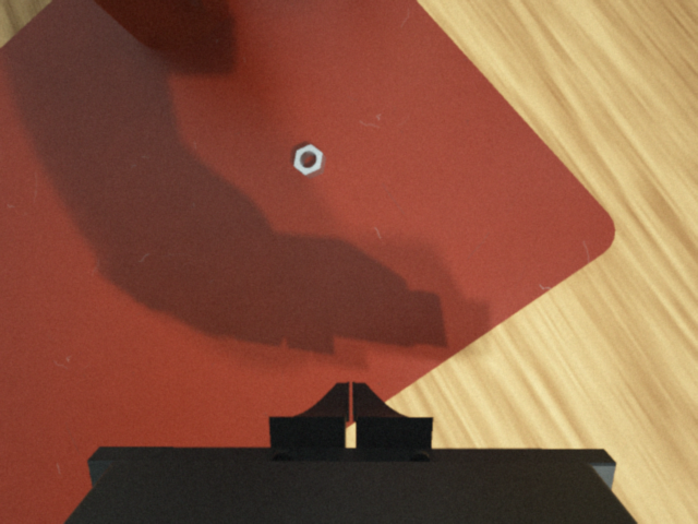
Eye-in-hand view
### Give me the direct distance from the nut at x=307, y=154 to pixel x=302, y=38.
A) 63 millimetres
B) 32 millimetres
A)

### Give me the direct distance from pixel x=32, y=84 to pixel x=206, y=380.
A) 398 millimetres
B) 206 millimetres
B)

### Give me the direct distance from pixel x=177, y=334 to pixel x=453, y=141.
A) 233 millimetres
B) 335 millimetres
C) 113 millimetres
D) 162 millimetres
D)

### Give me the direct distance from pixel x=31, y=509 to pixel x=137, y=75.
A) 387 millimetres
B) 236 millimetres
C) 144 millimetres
B)

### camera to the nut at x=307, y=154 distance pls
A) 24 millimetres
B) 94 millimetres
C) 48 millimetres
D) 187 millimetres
D)

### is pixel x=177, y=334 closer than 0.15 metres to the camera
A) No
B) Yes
A)

